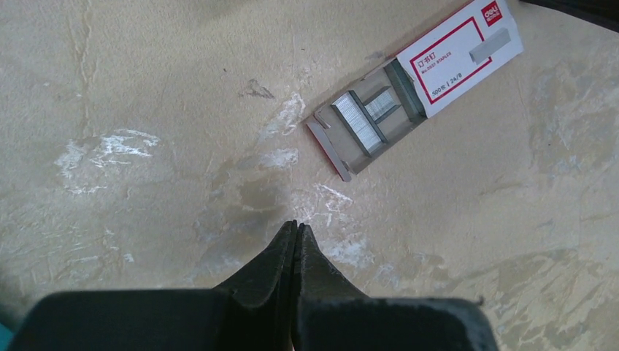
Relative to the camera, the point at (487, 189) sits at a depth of twenty centimetres.
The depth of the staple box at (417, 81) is sixteen centimetres.
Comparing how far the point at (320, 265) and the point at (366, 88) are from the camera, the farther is the point at (366, 88).
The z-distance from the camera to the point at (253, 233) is seventeen centimetres.
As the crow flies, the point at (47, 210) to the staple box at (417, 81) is nineteen centimetres.
